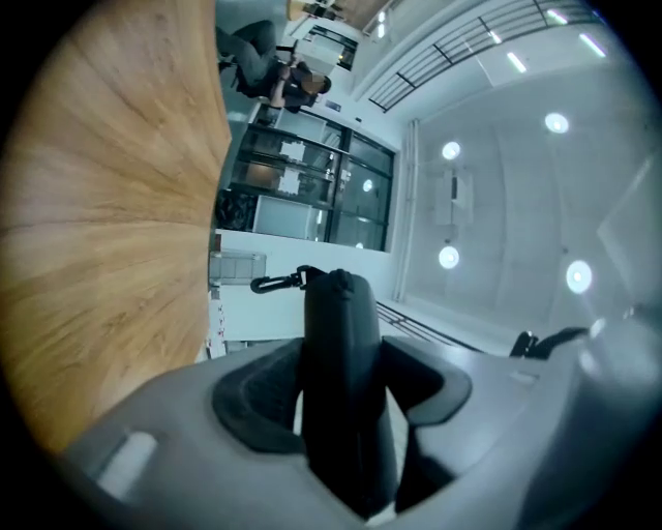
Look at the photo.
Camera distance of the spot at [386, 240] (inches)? 179.7
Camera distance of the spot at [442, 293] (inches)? 138.7
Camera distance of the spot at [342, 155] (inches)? 140.2
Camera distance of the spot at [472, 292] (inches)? 113.4
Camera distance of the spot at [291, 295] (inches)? 126.2
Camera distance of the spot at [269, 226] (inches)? 125.4
